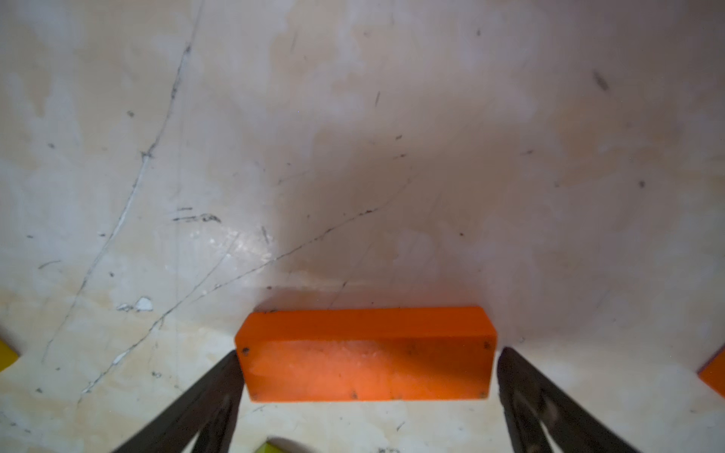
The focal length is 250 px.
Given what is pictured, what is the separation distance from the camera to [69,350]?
108 millimetres

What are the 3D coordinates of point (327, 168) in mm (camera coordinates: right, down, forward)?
(-12, -17, 84)

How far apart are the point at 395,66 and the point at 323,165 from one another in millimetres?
35

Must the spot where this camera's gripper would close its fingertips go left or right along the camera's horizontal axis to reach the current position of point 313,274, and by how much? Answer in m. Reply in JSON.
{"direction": "left", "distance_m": 0.019}

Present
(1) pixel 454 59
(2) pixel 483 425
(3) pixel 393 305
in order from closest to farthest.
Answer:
1. (1) pixel 454 59
2. (3) pixel 393 305
3. (2) pixel 483 425

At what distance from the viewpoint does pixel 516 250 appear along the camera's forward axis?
93 millimetres

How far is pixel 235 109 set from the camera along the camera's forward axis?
7.8 centimetres

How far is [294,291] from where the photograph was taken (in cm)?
9.8

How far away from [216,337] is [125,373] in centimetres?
4.8

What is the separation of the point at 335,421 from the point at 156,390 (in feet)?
0.270

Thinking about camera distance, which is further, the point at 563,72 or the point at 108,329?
the point at 108,329

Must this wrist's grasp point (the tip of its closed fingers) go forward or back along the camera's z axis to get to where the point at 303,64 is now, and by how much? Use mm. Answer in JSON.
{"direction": "back", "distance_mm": 21}

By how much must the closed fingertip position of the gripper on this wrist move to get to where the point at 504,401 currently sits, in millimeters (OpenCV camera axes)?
(52, 11, 0)

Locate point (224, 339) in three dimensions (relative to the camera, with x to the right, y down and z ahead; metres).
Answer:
(-0.057, 0.045, 0.106)

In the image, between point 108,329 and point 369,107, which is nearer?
point 369,107

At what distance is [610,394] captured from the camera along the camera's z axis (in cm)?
11.4

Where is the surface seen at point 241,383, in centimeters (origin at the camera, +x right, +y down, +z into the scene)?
(-4.5, 5.5, 9.5)

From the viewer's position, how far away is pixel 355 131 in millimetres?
80

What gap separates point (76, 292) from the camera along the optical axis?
0.325ft

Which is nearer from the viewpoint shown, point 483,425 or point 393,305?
point 393,305

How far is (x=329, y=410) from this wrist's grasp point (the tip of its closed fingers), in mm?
41

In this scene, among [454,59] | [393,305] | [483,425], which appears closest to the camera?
[454,59]

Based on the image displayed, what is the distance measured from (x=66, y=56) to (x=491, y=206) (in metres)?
0.137

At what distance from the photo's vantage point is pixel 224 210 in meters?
0.088

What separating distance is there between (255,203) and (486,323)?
90 millimetres

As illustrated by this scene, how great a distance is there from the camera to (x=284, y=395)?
9.4cm

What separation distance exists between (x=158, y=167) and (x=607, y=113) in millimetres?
144
